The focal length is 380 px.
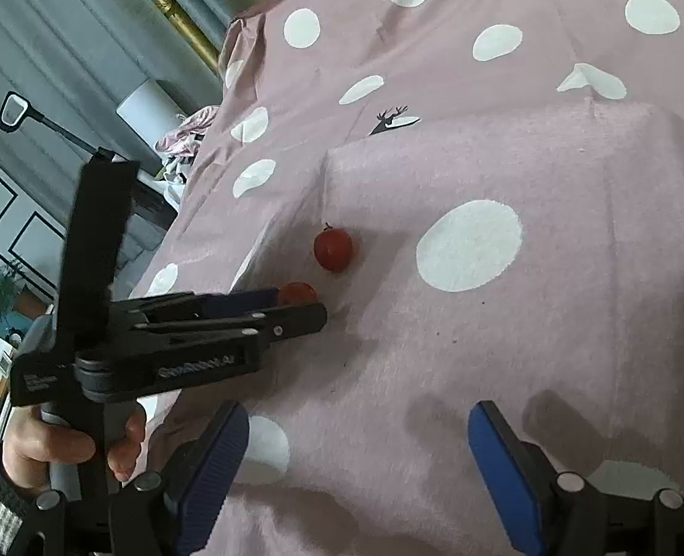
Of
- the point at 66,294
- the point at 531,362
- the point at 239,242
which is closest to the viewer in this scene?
the point at 66,294

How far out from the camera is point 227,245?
15.64 inches

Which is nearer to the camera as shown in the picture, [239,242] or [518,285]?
[518,285]

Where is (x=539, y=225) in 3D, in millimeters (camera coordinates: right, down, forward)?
(112, -32, 193)

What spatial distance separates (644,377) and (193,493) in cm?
14.8

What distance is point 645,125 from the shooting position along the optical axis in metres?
0.16

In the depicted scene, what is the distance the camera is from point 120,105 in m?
0.96

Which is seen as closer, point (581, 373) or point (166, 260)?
point (581, 373)

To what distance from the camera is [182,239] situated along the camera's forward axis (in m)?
0.49

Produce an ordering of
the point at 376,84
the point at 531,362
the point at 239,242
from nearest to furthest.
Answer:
the point at 531,362
the point at 239,242
the point at 376,84

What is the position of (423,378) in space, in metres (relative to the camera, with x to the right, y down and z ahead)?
(0.041, 0.050, 0.181)

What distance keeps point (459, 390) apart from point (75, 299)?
17.8 cm

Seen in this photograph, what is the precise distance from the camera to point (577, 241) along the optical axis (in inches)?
6.63

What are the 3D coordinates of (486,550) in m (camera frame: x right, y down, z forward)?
(0.054, 0.103, 0.108)

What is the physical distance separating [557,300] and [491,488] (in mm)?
105

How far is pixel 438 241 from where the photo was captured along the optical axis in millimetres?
234

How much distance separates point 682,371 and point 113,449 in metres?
0.26

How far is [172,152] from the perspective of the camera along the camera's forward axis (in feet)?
2.33

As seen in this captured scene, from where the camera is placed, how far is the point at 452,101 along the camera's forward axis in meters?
0.34

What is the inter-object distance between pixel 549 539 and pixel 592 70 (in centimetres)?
33.7

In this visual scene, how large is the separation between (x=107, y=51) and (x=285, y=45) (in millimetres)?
1012

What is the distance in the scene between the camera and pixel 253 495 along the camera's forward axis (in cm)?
15.4

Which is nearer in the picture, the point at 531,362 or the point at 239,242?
the point at 531,362
